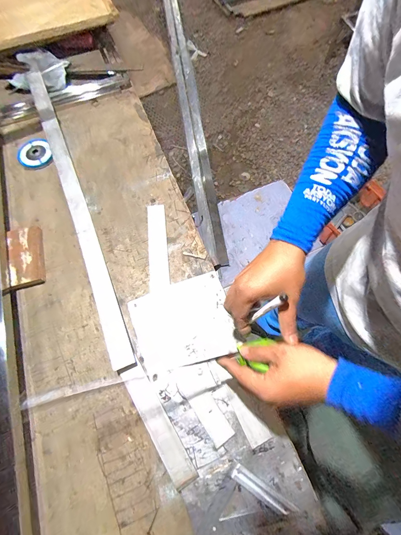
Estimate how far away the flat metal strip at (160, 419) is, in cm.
43.6
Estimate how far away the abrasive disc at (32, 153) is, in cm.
64.0
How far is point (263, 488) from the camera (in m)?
0.400
